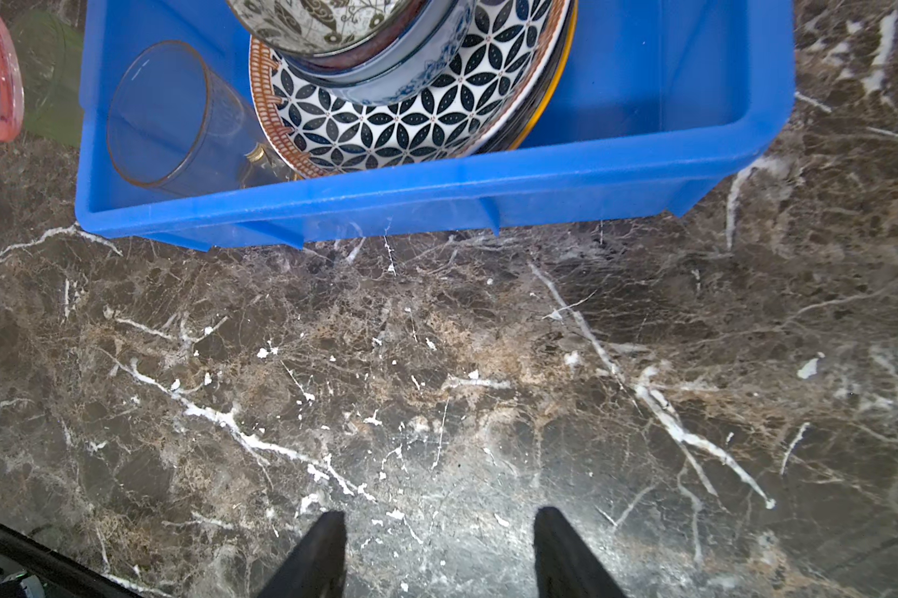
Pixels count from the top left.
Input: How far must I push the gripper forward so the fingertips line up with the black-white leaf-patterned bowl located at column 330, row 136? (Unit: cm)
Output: About 21 cm.
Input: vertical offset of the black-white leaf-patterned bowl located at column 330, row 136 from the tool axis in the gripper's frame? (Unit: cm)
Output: Up: 8 cm.
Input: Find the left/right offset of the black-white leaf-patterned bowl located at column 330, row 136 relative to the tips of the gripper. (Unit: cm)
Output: Left: 7 cm.
